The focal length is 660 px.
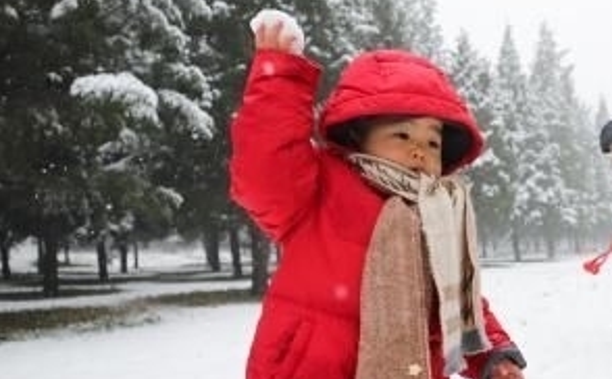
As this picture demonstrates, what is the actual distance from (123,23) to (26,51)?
1.59m

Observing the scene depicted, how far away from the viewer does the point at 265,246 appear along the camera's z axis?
54.5 ft

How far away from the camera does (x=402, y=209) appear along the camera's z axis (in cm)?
226

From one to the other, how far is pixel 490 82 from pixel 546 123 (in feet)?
43.6

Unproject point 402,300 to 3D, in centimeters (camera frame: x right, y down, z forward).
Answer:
(33, 37, 218)

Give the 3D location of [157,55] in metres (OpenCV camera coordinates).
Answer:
(-2.81, -2.68, 14.17)

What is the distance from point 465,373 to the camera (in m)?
2.51

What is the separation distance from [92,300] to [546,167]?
3260cm

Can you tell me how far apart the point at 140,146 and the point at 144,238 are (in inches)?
696

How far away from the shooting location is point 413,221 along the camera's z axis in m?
2.26

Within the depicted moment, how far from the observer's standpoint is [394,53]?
8.46 feet

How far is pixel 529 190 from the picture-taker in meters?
41.3

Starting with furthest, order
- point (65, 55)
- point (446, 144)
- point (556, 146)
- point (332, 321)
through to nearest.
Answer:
1. point (556, 146)
2. point (65, 55)
3. point (446, 144)
4. point (332, 321)

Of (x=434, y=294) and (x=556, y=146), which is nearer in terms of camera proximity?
(x=434, y=294)

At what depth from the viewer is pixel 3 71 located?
12361 millimetres

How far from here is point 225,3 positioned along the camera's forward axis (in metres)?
15.6

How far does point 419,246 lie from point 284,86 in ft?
2.30

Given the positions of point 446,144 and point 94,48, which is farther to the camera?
point 94,48

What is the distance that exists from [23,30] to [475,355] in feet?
36.1

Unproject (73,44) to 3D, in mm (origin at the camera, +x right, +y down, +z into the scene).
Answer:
(-3665, -2391, 12042)

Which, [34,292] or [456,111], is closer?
[456,111]

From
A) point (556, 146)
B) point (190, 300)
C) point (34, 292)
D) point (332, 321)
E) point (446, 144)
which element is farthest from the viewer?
point (556, 146)

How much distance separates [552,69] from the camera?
165 feet
